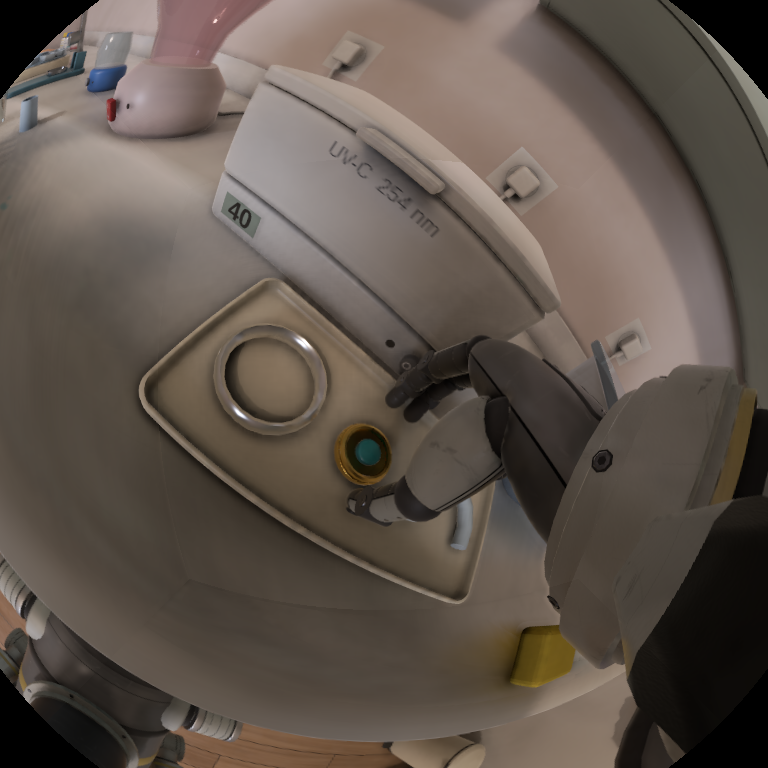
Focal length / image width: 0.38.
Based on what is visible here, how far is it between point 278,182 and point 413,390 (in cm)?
15.7

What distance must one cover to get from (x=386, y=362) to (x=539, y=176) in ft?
1.195

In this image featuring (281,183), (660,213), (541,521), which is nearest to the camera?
(541,521)

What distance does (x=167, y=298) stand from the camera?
13.5 cm

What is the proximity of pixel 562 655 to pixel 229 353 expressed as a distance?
1.276ft

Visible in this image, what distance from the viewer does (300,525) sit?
12.4 centimetres

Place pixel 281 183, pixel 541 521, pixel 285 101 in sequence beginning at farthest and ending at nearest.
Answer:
pixel 281 183 → pixel 285 101 → pixel 541 521

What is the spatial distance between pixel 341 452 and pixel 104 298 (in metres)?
0.173

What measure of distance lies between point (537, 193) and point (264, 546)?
495 millimetres

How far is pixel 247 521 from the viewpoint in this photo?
119mm

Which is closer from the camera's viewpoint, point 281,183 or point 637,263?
point 281,183

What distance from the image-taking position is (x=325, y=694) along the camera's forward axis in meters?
0.089

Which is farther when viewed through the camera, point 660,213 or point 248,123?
point 660,213

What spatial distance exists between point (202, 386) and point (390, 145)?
0.151 m

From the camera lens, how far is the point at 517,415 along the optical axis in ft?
0.217

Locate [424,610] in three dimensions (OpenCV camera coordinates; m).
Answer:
(0.027, 0.150, 0.149)

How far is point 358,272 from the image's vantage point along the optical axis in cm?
17.2

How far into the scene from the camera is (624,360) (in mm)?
414

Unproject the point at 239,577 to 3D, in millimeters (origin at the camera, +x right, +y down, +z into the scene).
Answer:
(-69, 93, 104)

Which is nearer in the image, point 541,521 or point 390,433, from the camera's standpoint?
point 541,521

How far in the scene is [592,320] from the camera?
1.318ft

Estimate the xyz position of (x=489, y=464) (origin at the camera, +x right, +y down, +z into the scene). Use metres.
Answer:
(0.028, 0.022, 0.072)

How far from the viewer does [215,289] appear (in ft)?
0.517
